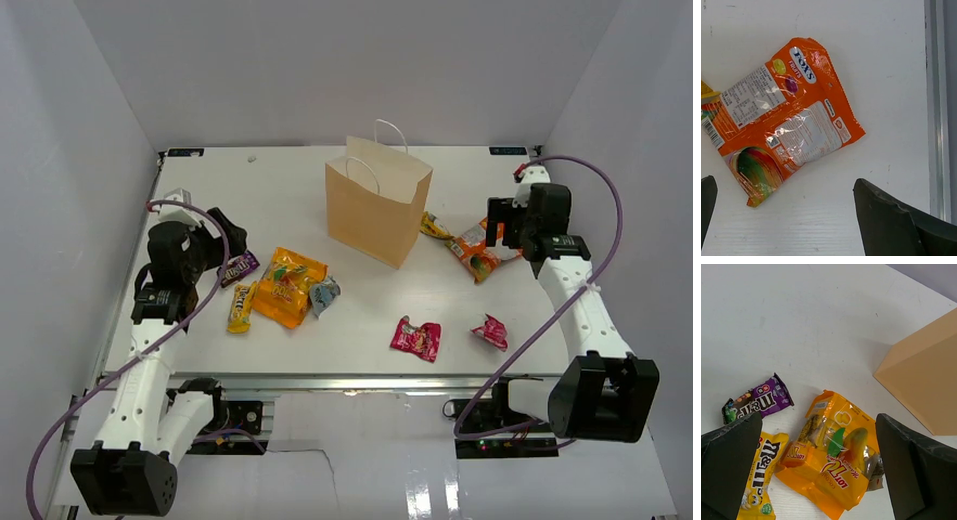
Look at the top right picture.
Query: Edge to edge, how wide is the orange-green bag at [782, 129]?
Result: 155 millimeters.
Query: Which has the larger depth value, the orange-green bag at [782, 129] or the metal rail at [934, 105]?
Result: The metal rail.
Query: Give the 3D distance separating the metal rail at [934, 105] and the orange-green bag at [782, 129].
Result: 205 millimeters.
